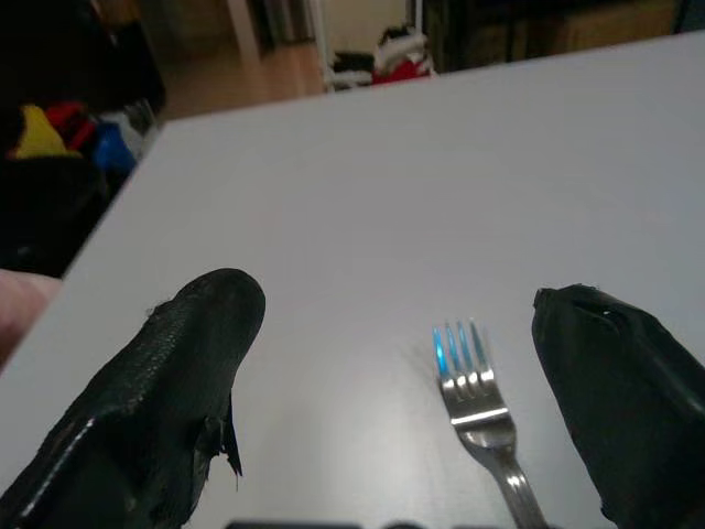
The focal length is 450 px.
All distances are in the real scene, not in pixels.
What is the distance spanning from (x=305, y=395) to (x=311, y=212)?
0.576ft

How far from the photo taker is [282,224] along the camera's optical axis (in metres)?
0.348

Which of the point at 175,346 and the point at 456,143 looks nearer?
the point at 175,346

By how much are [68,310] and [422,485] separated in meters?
0.256

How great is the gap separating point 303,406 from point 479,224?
17.8 centimetres

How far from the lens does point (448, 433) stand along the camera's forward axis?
19.2 cm

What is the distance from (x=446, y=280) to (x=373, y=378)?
0.082 metres

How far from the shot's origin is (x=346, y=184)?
385mm

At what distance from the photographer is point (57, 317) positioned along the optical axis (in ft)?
0.960

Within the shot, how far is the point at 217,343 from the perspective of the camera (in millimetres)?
79

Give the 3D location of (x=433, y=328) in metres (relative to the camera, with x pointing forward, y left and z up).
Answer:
(0.240, -0.041, -0.035)

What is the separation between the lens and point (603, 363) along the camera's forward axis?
7.8cm

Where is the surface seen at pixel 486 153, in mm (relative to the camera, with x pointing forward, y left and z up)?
(398, -115, 98)

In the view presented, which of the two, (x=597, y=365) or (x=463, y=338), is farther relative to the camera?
(x=463, y=338)

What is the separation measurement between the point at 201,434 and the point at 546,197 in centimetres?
31.4

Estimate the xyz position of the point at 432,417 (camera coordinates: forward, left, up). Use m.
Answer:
(0.199, -0.033, -0.068)

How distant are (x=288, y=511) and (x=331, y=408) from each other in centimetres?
4.8

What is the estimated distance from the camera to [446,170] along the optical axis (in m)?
0.383

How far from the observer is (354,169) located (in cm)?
40.6

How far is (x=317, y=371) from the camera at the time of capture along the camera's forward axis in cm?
22.7

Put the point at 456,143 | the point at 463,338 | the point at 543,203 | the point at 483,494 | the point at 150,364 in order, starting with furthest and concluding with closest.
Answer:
the point at 456,143 > the point at 543,203 > the point at 463,338 > the point at 483,494 > the point at 150,364

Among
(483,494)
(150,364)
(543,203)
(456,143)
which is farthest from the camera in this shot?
(456,143)

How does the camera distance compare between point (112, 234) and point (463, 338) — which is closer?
point (463, 338)
